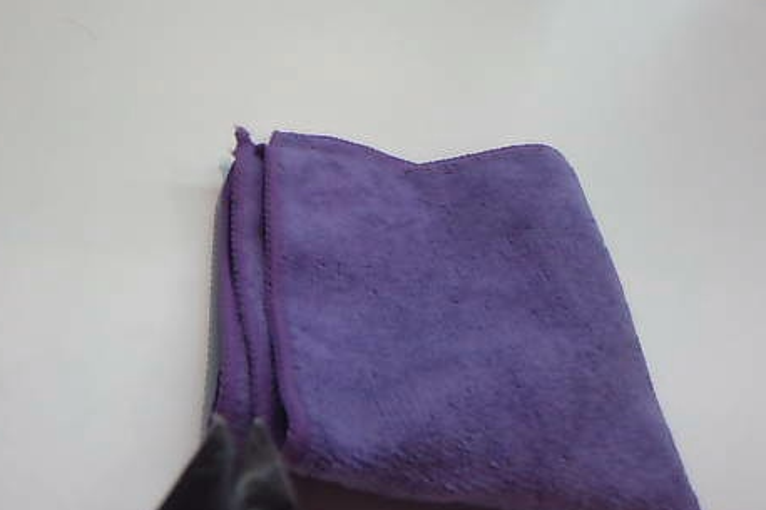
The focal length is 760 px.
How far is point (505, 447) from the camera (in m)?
0.205
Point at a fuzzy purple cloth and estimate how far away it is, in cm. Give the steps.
Position in the image: (449, 323)
Edges: (214, 324), (641, 346)
Size in the image = sqrt((641 - 214)**2 + (346 - 324)**2) = 428 px
True size ~ 14.2 cm
Depth = focal length * true size / size in the image = 760 * 14.2 / 428 = 25.2 cm
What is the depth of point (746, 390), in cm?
29.4
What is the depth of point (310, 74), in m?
0.380
